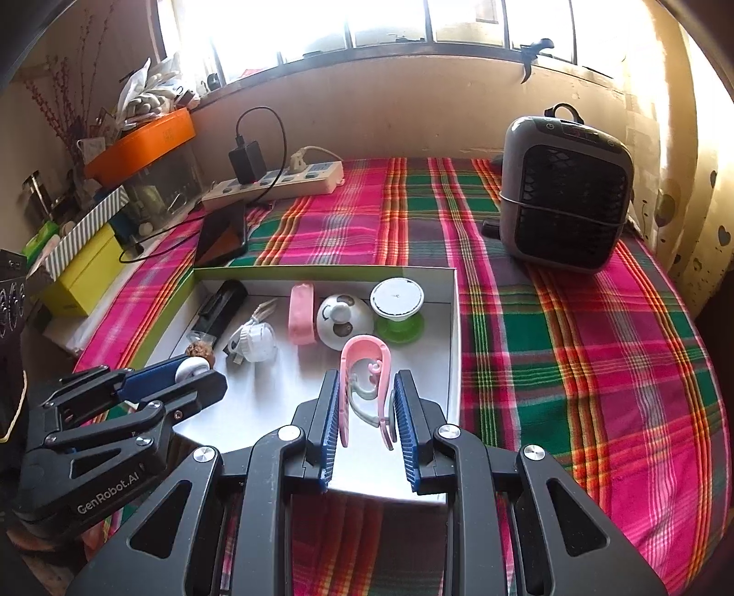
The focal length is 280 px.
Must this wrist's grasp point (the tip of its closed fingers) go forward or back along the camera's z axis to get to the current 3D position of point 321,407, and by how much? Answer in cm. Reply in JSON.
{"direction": "back", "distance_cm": 3.6}

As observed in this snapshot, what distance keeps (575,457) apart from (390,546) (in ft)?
0.39

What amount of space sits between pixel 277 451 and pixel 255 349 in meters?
0.12

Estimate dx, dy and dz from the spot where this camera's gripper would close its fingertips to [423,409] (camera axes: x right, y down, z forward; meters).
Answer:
(0.019, -0.001, -0.037)

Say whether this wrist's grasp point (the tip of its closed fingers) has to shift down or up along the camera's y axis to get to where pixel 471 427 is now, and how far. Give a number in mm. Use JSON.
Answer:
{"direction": "down", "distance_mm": 34}

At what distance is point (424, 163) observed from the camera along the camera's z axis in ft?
1.39

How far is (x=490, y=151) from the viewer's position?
431 mm

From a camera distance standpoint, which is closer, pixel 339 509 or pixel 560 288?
pixel 339 509

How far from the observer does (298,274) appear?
0.22 metres

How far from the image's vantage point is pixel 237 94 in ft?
1.34

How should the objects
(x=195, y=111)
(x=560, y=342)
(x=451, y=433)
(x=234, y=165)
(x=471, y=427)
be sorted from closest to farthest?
(x=451, y=433)
(x=471, y=427)
(x=560, y=342)
(x=234, y=165)
(x=195, y=111)

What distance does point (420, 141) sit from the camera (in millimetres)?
451

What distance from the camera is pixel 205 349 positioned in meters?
0.19

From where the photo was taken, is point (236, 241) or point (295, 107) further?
point (295, 107)

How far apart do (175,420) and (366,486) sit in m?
0.11

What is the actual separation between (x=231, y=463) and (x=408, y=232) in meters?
0.27

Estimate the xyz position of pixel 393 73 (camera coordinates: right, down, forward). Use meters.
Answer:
(0.049, -0.406, 0.362)

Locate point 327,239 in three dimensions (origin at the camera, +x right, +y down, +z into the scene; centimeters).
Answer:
(-4.0, -7.4, 29.7)

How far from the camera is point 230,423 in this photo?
16.9cm

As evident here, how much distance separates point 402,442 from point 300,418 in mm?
35

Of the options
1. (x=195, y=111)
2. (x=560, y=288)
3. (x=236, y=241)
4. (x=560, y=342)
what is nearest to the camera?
(x=560, y=342)

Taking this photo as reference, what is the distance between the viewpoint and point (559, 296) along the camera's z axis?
0.20 meters

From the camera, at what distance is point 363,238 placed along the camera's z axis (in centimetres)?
28.8

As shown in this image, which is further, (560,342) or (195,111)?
(195,111)

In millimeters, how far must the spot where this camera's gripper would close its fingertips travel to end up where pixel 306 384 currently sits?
69

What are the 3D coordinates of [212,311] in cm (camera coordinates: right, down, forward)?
(-12.9, 0.3, 21.5)

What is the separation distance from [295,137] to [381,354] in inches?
20.59
